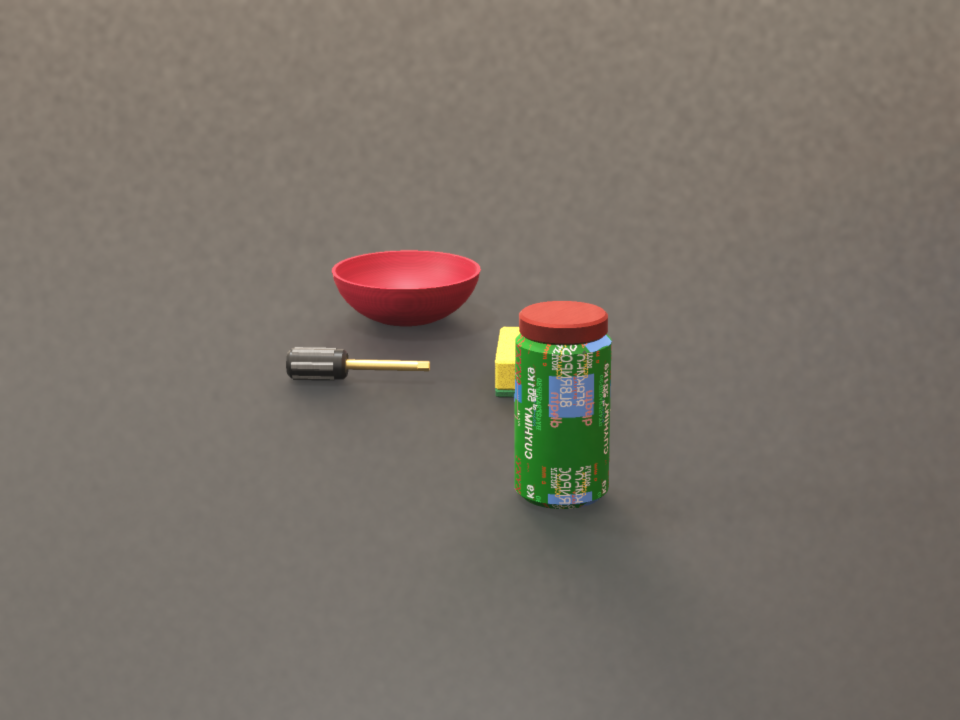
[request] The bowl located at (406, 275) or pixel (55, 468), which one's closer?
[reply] pixel (55, 468)
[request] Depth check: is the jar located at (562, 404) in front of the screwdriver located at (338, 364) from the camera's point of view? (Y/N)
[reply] Y
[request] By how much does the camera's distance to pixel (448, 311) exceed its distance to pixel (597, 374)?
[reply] ~0.44 meters
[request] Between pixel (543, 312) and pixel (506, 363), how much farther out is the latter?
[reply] ~0.24 meters
